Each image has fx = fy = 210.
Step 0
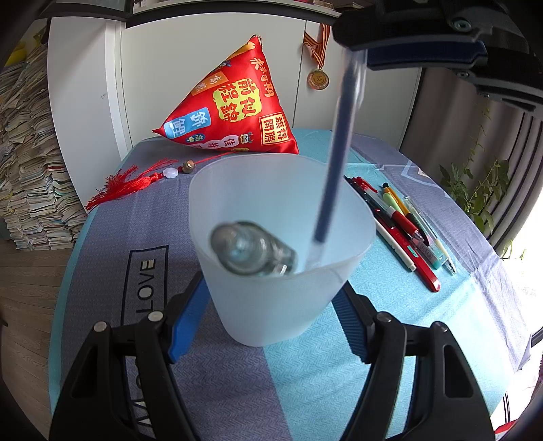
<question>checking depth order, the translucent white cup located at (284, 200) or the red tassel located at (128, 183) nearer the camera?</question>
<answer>the translucent white cup</answer>
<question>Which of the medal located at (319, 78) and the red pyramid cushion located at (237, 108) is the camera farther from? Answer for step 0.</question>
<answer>the medal</answer>
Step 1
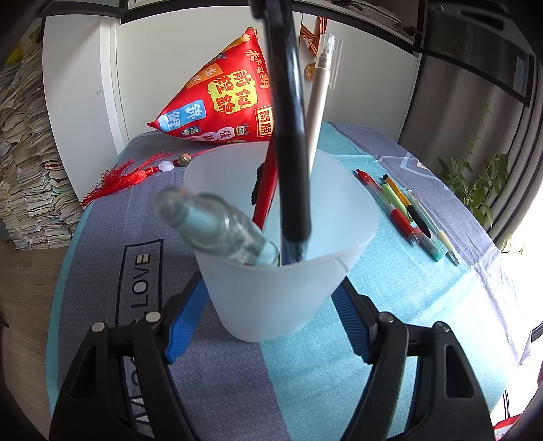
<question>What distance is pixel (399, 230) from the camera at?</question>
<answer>approx. 7.9in</answer>
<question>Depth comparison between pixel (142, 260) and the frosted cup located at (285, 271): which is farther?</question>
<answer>pixel (142, 260)</answer>
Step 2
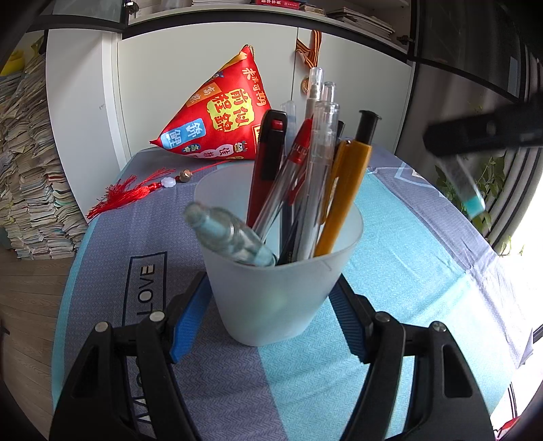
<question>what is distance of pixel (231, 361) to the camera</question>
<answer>approx. 4.4in</answer>
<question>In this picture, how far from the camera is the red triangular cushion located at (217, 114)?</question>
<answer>approx. 9.3in</answer>
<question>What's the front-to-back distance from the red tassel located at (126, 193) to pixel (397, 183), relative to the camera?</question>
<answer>approx. 3.5in</answer>
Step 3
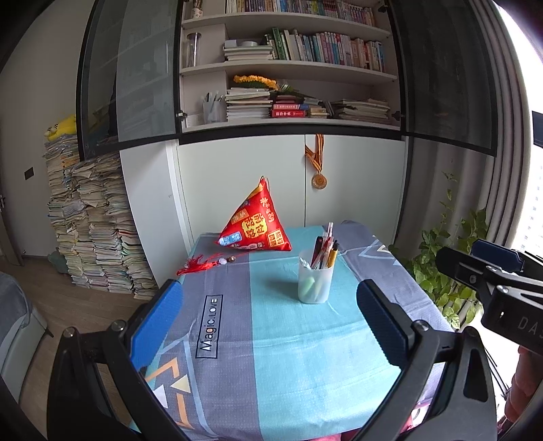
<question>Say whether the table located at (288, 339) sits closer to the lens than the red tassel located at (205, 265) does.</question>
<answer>yes</answer>
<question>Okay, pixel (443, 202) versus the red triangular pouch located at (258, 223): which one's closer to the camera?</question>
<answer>the red triangular pouch located at (258, 223)</answer>
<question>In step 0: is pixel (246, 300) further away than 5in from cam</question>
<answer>no</answer>
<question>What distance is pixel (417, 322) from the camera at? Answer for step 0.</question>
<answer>approx. 5.0in</answer>
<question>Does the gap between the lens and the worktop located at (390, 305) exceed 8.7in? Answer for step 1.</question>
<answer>no</answer>
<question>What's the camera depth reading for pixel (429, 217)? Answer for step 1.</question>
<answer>approx. 8.8in</answer>
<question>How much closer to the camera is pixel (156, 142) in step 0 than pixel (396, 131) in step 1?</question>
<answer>16.1in</answer>
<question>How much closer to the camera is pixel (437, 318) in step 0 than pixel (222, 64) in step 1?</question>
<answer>3.2in</answer>
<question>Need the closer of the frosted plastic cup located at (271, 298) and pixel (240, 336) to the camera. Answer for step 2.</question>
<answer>the frosted plastic cup located at (271, 298)</answer>
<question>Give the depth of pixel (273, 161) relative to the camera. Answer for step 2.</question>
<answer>approx. 3.9in</answer>
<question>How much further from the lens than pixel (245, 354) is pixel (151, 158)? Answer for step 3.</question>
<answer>approx. 15.5in</answer>
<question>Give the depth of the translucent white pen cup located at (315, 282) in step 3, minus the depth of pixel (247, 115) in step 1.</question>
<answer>5.0in</answer>
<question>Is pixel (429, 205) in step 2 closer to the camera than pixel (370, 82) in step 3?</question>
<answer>yes</answer>
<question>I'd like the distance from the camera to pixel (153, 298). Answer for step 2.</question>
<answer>approx. 5.4in</answer>
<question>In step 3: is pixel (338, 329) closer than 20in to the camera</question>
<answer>yes</answer>
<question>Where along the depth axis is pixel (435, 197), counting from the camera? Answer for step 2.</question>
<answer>approx. 11.8in</answer>
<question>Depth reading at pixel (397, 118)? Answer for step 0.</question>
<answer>approx. 26.6in</answer>
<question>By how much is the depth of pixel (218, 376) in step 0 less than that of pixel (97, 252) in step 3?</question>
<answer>32.8in</answer>
